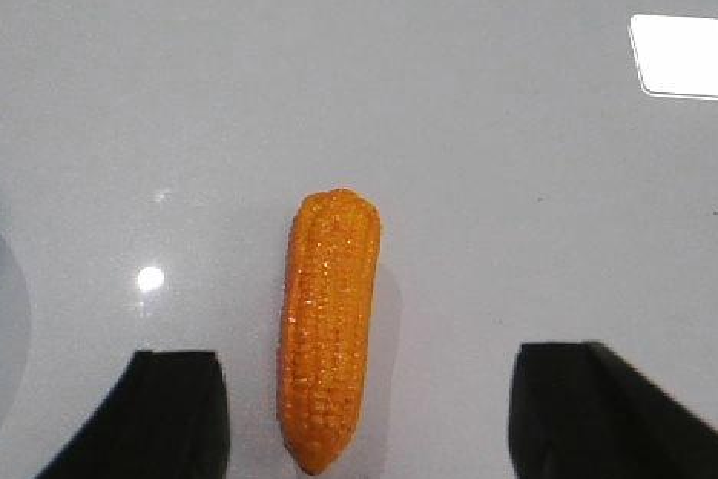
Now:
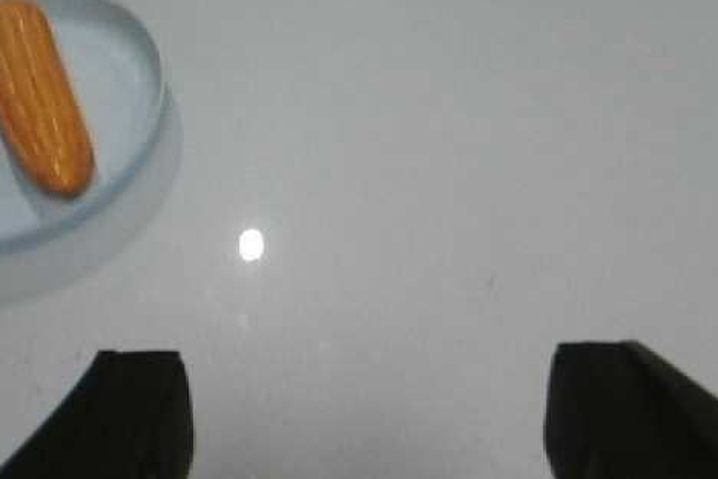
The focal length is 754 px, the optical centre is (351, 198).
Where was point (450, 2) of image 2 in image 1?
[322, 134]
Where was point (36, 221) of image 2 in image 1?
out of view
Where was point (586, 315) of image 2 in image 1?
out of view
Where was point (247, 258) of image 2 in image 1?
hidden
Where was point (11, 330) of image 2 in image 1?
out of view
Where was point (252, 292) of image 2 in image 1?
out of view
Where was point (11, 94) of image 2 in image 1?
out of view
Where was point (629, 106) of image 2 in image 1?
[507, 257]
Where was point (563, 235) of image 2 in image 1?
[441, 417]
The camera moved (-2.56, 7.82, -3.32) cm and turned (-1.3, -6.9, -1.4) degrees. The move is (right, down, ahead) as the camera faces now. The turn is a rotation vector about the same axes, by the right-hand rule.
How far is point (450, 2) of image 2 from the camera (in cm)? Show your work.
Same point in image 1: (322, 134)
Lens distortion: small
With the camera's turn undone = (322, 134) rotated by (1.3, 6.9, 1.4) degrees = (415, 117)
Shift in y = 117 - 2 = 115 px
Pixels from centre = 117 - 198 = -81 px
Depth = (focal length × move down - pixels from centre × move ahead) / shift = (754 × 7.82 - (-81) × (-3.32)) / 115 = (5896.28 - 268.92) / 115 = 5627.36 / 115 = 48.9 cm
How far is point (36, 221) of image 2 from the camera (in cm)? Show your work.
Same point in image 1: out of view, so can't triangulate
Depth by eye ≈ 40.3 cm
